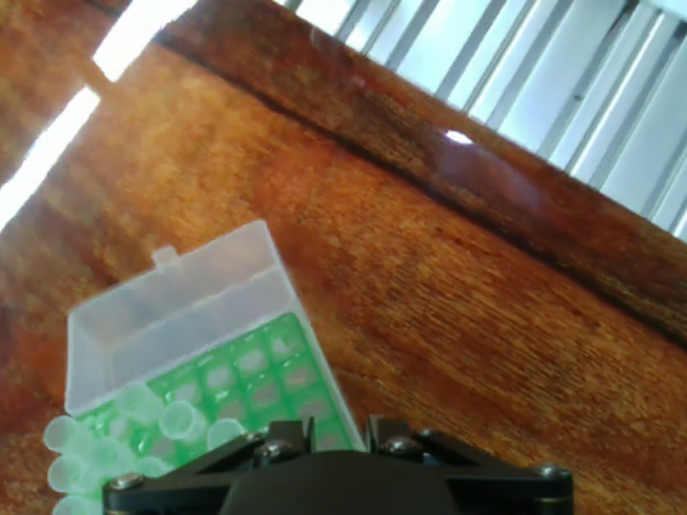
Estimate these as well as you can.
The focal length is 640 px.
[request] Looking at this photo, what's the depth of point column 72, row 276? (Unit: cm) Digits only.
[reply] 42.5
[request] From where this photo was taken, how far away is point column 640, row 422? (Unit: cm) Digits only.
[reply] 42.3
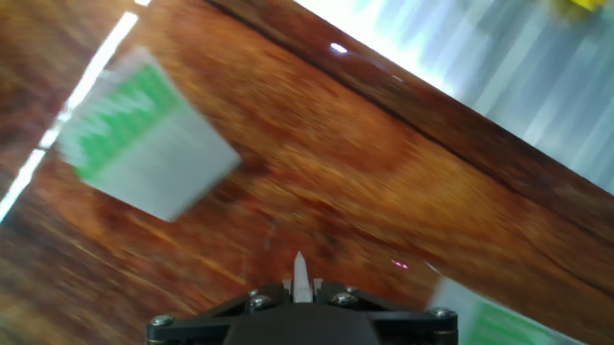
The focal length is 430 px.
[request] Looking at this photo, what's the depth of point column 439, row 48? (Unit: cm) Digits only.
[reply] 59.6
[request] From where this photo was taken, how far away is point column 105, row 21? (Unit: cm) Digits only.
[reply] 58.3
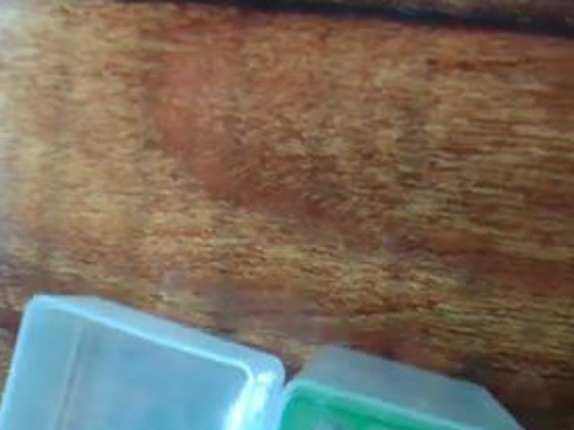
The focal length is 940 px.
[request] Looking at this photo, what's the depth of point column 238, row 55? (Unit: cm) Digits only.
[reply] 45.9
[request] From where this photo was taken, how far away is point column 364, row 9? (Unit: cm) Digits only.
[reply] 45.2
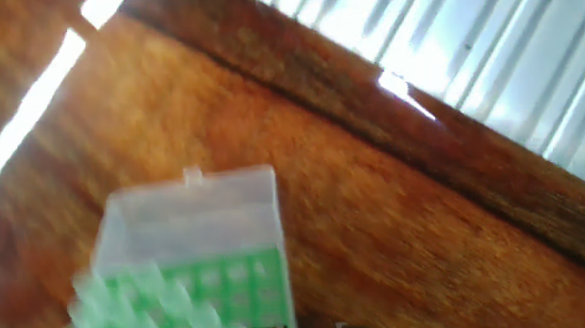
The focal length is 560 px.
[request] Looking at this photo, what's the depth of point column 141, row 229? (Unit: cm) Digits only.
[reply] 46.0
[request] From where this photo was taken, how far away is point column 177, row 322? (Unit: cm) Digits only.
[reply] 32.8
